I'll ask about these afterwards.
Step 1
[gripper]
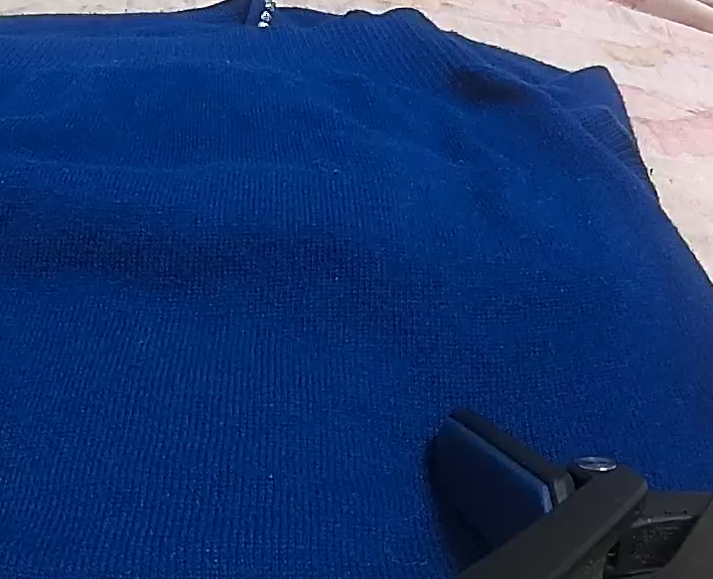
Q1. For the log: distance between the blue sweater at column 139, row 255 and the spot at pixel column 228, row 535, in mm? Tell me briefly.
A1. ~76 millimetres

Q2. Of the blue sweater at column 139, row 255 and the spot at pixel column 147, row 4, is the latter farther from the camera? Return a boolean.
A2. true

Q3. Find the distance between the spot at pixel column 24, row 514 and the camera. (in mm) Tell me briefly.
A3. 122 millimetres.

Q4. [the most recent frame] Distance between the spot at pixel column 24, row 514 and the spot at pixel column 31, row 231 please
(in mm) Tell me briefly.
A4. Roughly 78 millimetres.

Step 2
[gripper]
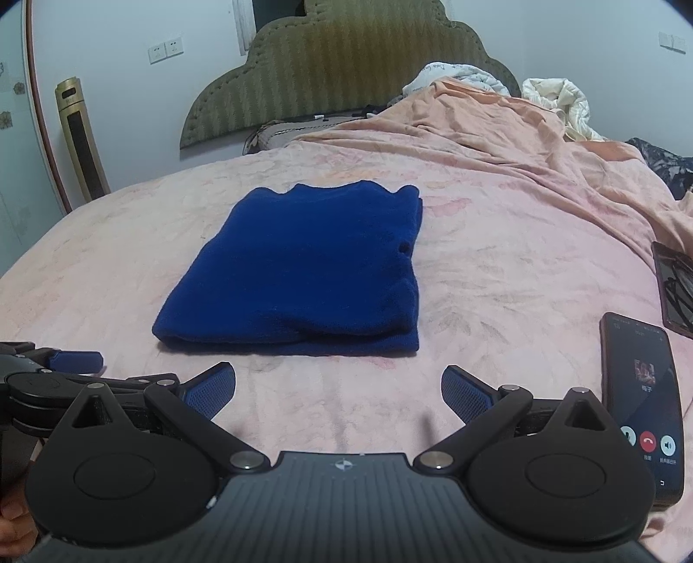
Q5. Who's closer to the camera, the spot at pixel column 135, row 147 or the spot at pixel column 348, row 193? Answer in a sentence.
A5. The closer one is the spot at pixel column 348, row 193.

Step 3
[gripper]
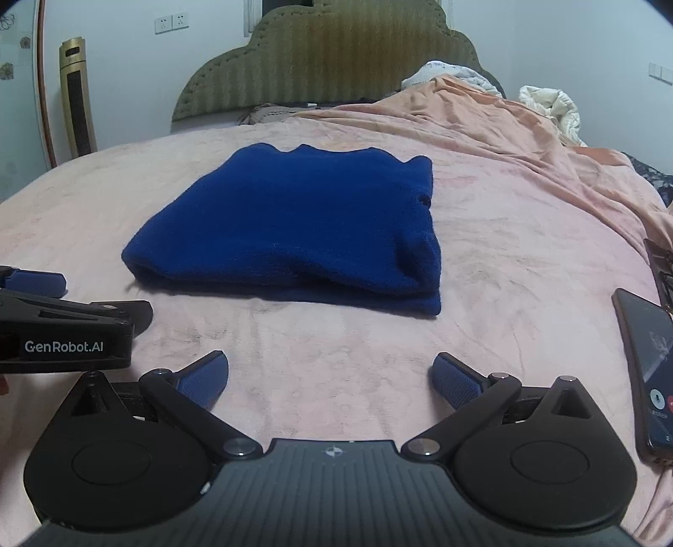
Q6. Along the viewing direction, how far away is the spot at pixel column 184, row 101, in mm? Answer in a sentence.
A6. Its depth is about 1195 millimetres.

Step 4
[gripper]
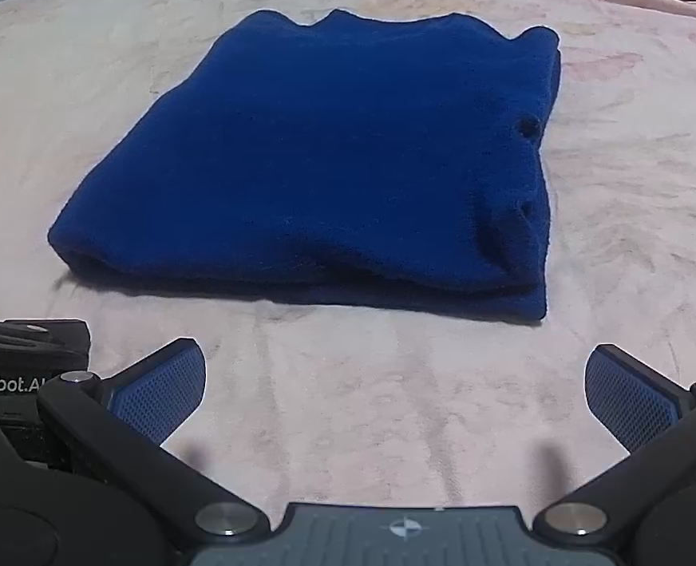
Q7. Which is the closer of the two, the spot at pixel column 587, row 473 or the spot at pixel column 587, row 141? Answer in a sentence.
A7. The closer one is the spot at pixel column 587, row 473.

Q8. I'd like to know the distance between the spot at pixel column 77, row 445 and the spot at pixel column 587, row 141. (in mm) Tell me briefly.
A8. approx 296 millimetres

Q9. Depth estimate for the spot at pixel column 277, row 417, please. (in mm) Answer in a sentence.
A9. The spot at pixel column 277, row 417 sits about 191 millimetres away.

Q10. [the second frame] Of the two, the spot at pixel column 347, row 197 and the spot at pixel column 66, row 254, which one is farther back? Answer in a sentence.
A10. The more distant is the spot at pixel column 66, row 254.

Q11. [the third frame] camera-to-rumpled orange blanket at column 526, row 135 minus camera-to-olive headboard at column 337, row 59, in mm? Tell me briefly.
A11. Around -764 millimetres, I think.

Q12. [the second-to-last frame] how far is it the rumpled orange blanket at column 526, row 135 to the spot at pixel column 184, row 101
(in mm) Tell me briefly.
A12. Just about 1418 millimetres.

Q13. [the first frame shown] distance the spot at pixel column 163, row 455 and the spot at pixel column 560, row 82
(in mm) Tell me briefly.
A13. ~228 millimetres

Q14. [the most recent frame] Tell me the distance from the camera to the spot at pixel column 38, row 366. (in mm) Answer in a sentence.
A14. That's 162 millimetres.

